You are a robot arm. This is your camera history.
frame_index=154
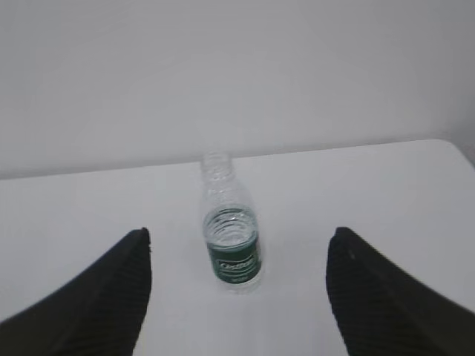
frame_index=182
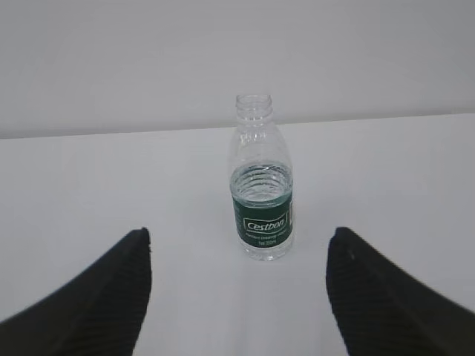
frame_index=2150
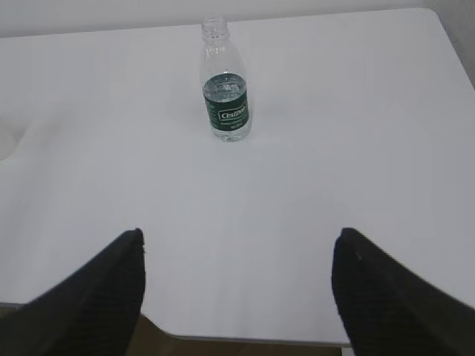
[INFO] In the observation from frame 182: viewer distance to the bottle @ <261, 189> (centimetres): 32.8
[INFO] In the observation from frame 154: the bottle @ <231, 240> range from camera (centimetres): 36.8
